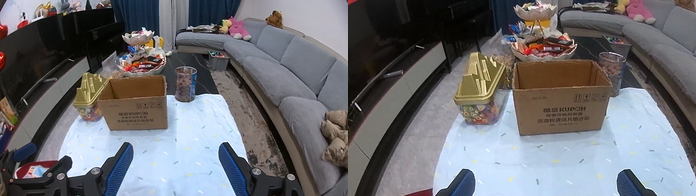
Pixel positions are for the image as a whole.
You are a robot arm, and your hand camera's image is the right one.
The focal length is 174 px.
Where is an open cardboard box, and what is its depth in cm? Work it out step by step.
Position in the image: (561, 102)
Opposite edges: (513, 99), (612, 94)
Apparent span = √((612 - 513)² + (99 - 94)²) = 99 px
Physical span ≈ 23.4 cm
Depth = focal length · physical span / apparent span = 174 · 23.4 / 99 = 41.1 cm
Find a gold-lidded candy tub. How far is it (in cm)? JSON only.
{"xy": [480, 93], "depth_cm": 44.6}
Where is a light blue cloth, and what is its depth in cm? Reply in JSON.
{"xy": [562, 178], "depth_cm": 38.3}
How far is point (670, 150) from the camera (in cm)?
41.7
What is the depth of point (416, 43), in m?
1.284
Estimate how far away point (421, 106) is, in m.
1.274
